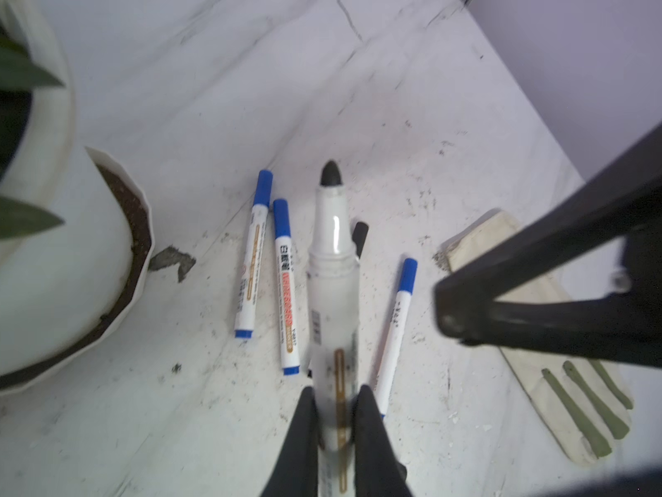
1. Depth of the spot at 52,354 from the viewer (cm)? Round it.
17 cm
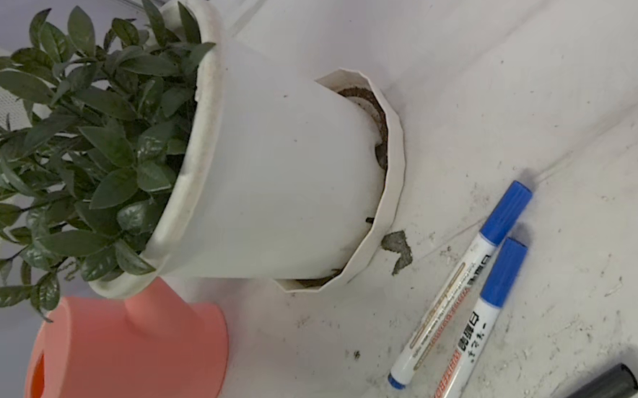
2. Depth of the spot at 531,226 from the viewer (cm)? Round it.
25 cm
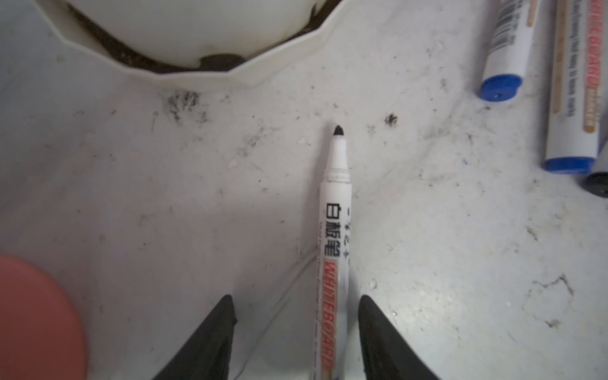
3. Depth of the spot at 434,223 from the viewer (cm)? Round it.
10 cm
